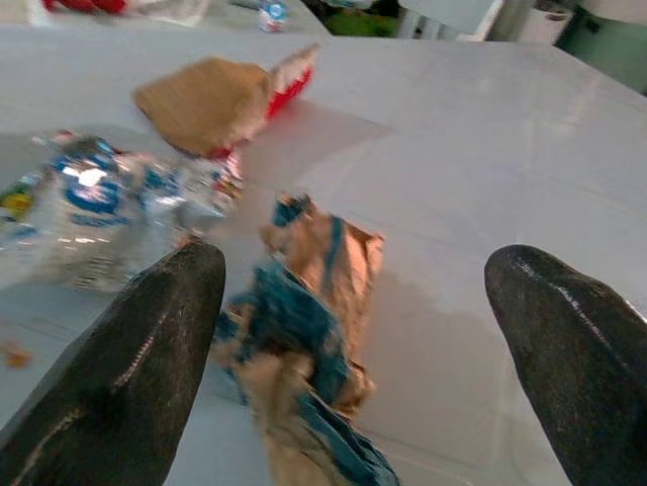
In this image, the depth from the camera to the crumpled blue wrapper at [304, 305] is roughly 0.106 m.
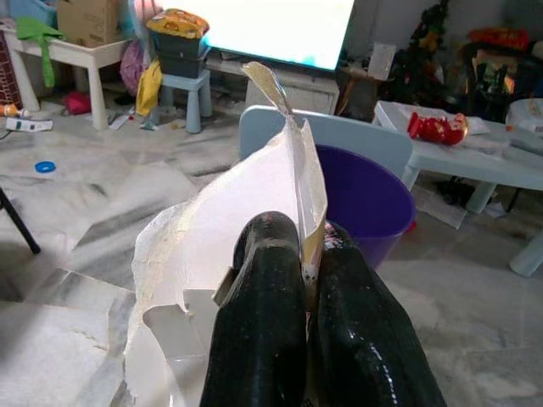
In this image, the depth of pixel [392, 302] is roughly 0.063 m.
